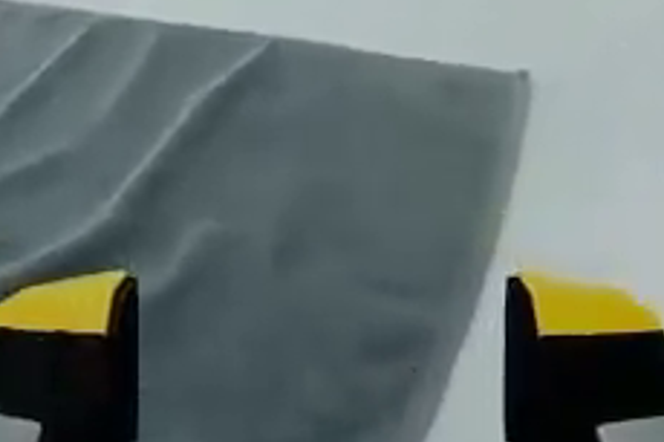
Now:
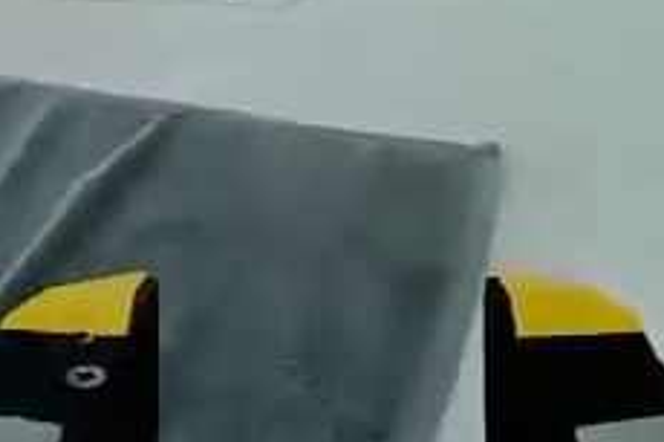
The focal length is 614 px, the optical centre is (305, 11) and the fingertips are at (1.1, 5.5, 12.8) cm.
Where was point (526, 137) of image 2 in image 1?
[549, 74]
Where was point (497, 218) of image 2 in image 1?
[527, 130]
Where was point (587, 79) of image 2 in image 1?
[595, 35]
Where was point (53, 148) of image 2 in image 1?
[167, 66]
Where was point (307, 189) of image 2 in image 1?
[387, 101]
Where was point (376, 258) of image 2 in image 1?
[442, 154]
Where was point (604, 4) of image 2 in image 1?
out of view
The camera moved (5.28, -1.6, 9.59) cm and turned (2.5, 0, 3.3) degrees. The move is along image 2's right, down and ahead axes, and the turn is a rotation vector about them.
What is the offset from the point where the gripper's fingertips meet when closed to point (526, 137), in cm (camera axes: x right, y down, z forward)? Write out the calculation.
Match in image 1: (549, 74)
Lens distortion: too large to triangulate
Depth: about 26.3 cm
Right of the camera: about 10.1 cm
Down from the camera: about 5.7 cm
From the fingertips = (right, down, depth) - fingertips = (10.1, 5.7, 26.3) - (1.1, 5.5, 12.8) = (9.0, 0.2, 13.5) cm
If I closed now, would that point be between the fingertips? no
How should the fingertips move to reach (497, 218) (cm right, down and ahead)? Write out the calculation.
Match in image 1: (527, 130)
Lens distortion: too large to triangulate
Depth: about 23.0 cm
Right of the camera: about 7.8 cm
Down from the camera: about 8.4 cm
From the fingertips = (right, down, depth) - fingertips = (7.8, 8.4, 23.0) - (1.1, 5.5, 12.8) = (6.7, 2.9, 10.2) cm
If I closed now, would that point be between the fingertips? no
